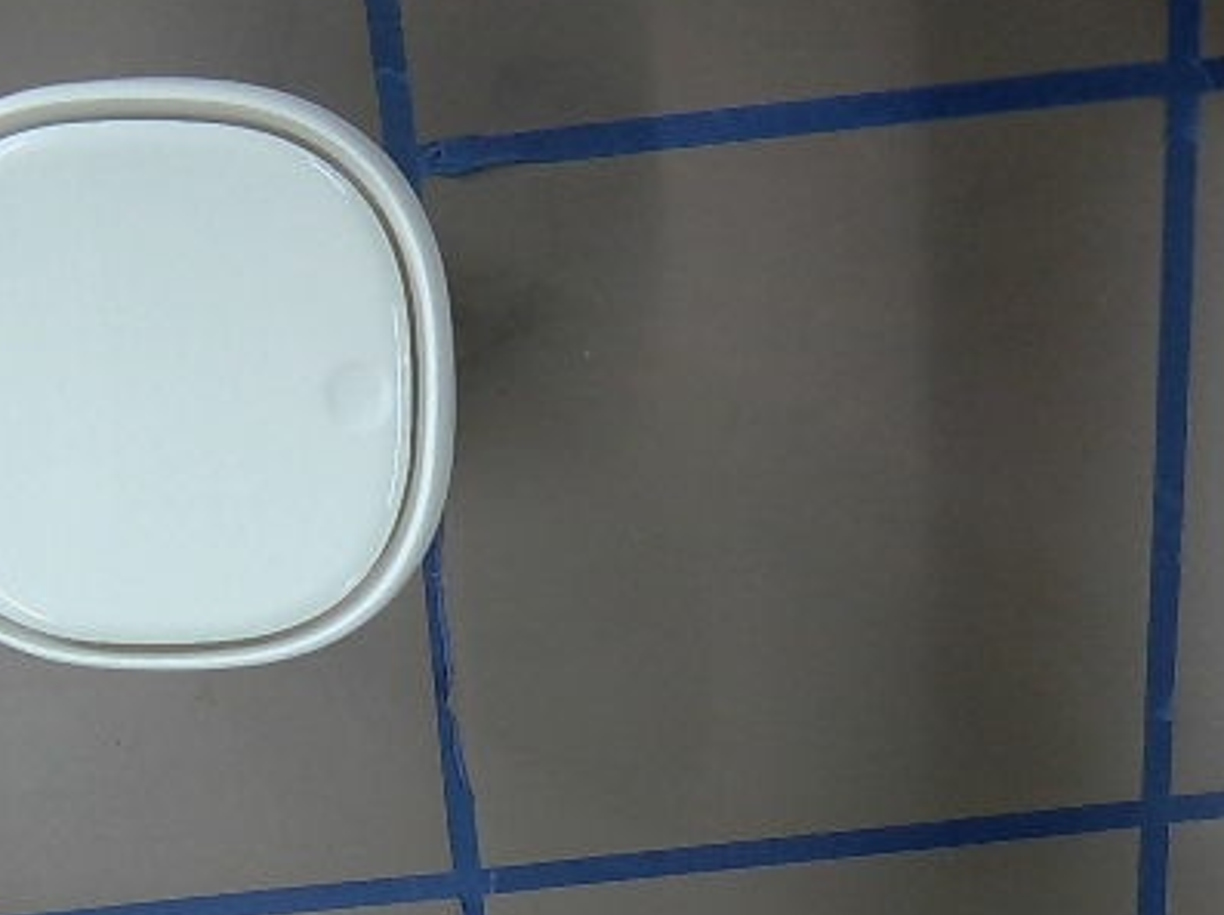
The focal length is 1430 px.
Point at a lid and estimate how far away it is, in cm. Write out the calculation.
Location: (161, 377)
Opposite edges: (157, 81), (157, 663)
Apparent size = 663 - 81 = 582 px
Real size ≈ 12.7 cm
Distance from the camera = focal length · real size / apparent size = 1430 · 12.7 / 582 = 31.2 cm
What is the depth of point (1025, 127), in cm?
43.1
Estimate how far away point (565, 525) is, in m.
0.462
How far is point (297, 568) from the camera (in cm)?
32.4
